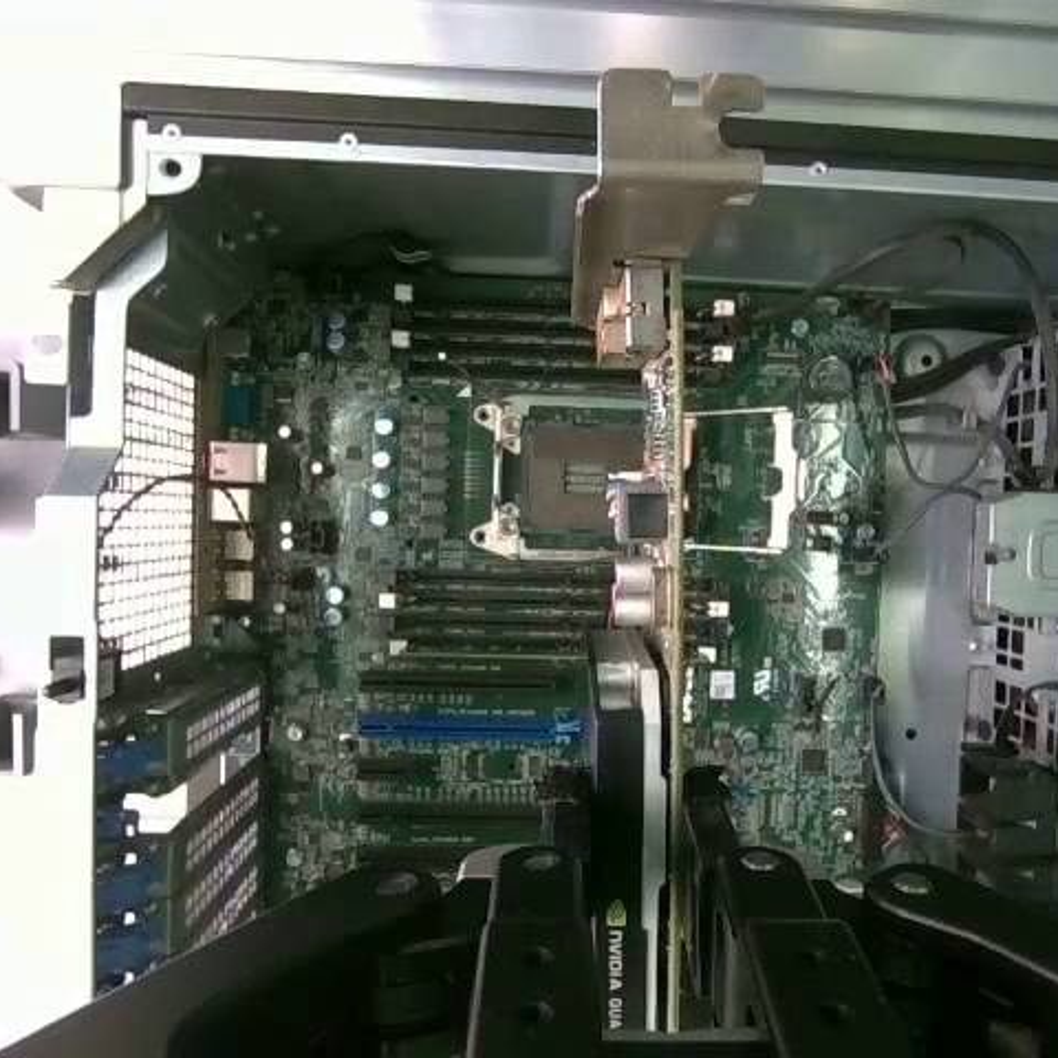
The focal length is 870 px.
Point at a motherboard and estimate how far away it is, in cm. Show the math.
Location: (422, 578)
Endpoints: (216, 587), (875, 599)
Size in pixels = sqrt((875 - 216)^2 + (599 - 587)^2) = 659 px
Physical size ≈ 30.4 cm
Depth = focal length * physical size / size in pixels = 870 * 30.4 / 659 = 40.1 cm
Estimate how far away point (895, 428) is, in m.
0.399
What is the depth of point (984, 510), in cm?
34.1
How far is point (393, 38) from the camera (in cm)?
41.3
